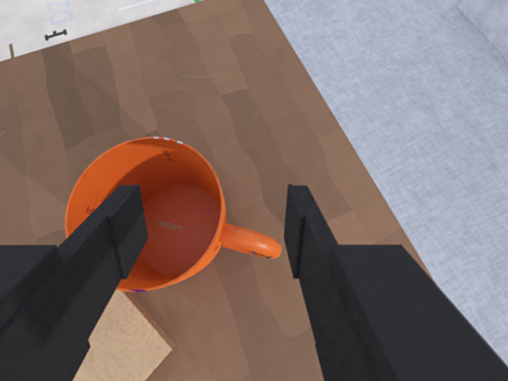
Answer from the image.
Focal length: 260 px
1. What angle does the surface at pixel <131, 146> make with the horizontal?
About 89 degrees
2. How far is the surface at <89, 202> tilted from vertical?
About 1 degree
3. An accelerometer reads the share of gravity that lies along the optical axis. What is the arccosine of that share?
About 16 degrees
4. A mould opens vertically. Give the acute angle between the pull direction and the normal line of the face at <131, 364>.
About 0 degrees
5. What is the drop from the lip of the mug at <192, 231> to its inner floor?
About 7.1cm
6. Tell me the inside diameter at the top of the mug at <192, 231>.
About 7.3cm
